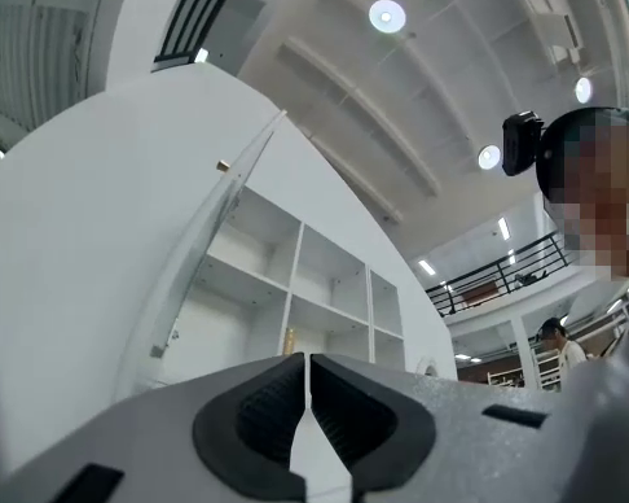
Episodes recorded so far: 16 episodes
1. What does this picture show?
A gripper's dark jaws point towards a white cubby shelf with an open door, in a large indoor space with people off to the right.
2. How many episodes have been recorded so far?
16 episodes have been recorded so far.
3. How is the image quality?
The picture is a bit soft and has strong wide-angle distortion.
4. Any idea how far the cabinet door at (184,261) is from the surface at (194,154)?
Straight line: 0.98 meters.
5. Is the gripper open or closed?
The gripper is nearly closed, with only a narrow gap between its jaws.
